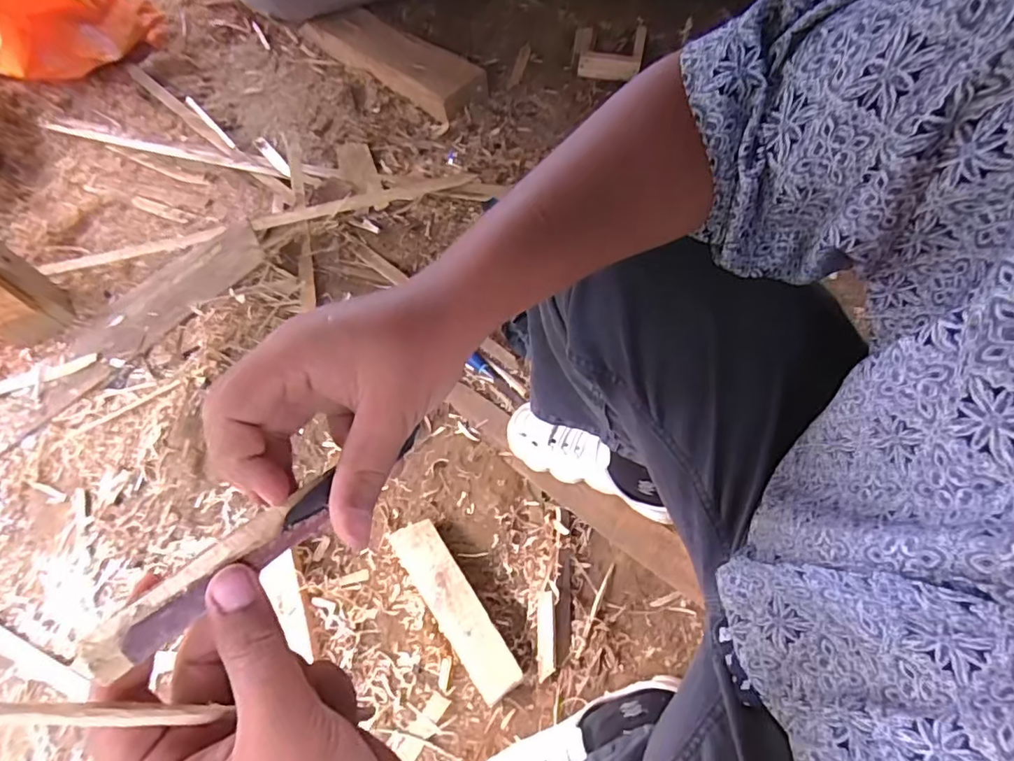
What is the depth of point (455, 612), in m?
0.654
